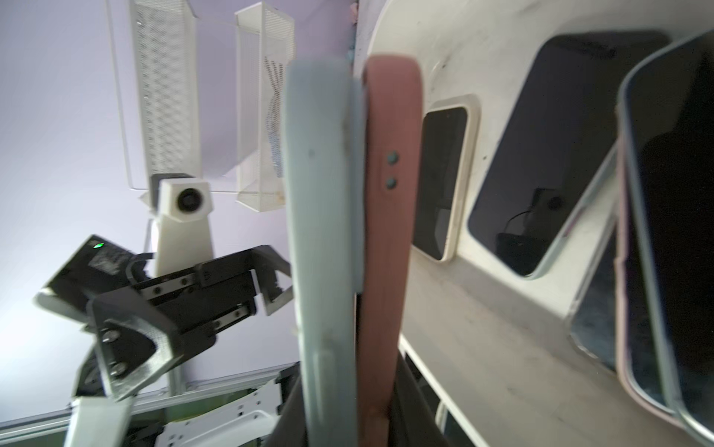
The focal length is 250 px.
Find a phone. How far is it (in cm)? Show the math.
Location: (554, 159)
Edge pixels: (509, 118), (613, 164)
Span in the image = √((613 − 509)² + (164 − 118)²) = 114 px
Actual span ≈ 7.4 cm
Distance = focal length × actual span / span in the image = 250 × 7.4 / 114 = 16.2 cm
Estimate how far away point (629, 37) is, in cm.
13.5
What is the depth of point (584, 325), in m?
0.153
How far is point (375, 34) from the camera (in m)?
0.255
